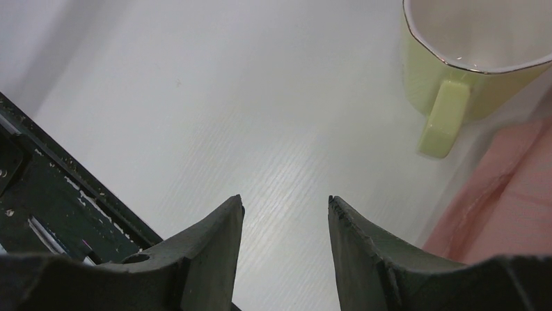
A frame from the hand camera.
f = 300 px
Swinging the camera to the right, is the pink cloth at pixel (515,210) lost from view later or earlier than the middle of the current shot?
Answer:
later
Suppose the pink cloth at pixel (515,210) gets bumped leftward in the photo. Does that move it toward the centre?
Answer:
yes
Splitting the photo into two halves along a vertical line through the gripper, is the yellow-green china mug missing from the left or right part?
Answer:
left
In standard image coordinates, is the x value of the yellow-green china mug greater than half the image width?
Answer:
yes
